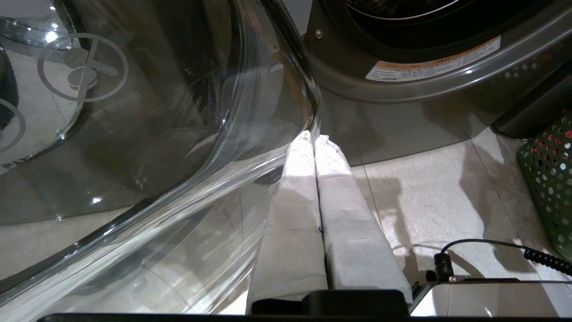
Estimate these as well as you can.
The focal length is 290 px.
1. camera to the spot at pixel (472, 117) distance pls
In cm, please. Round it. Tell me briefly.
Roughly 70 cm from the viewpoint.
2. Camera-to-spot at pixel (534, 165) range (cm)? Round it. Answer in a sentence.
It's about 78 cm away.
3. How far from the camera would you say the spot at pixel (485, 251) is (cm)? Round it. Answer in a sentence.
The spot at pixel (485, 251) sits about 73 cm away.
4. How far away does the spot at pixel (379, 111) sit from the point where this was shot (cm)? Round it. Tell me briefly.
About 58 cm.
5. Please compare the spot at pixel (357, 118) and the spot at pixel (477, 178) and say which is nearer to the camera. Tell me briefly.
The spot at pixel (357, 118).
